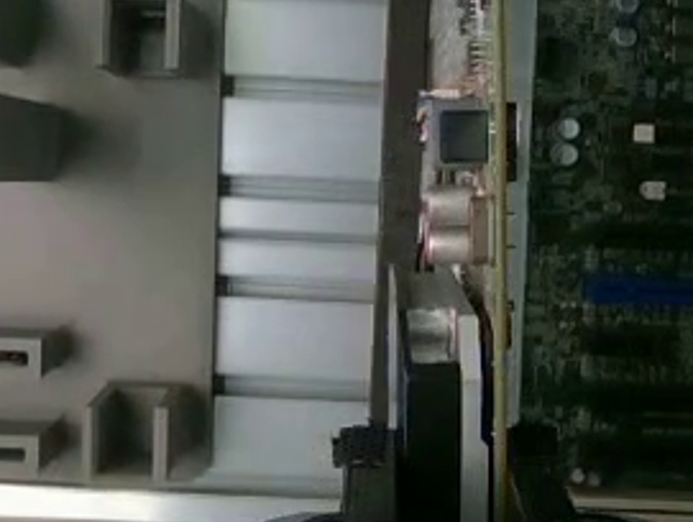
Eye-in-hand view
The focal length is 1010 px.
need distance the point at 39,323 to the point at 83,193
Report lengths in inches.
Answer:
2.1 in.
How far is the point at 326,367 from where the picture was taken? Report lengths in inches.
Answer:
16.1 in.
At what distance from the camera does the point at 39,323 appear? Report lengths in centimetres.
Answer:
40.7 cm.
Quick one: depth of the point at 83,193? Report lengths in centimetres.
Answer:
40.1 cm.
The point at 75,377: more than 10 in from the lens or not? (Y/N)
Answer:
Y.
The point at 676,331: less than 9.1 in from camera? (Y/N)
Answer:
N.
